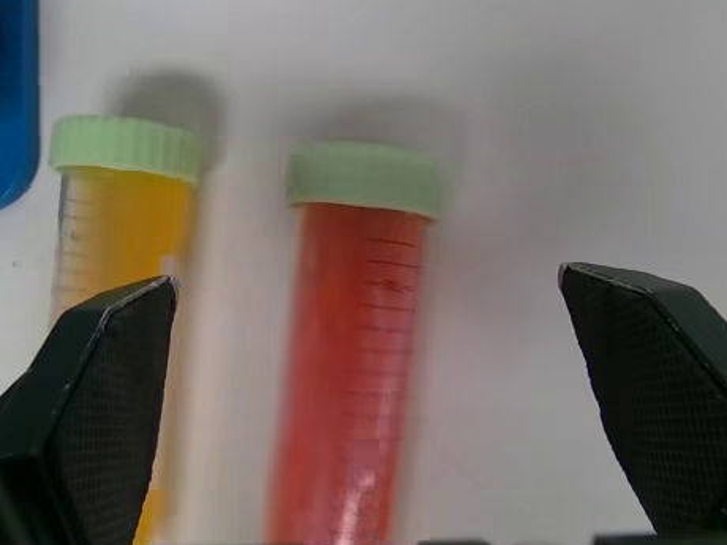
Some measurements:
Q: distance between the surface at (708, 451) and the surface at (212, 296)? 0.117 m
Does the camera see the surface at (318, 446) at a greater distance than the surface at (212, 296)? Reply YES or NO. NO
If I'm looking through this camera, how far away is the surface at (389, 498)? 0.136 m
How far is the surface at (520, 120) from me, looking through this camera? 0.146 m
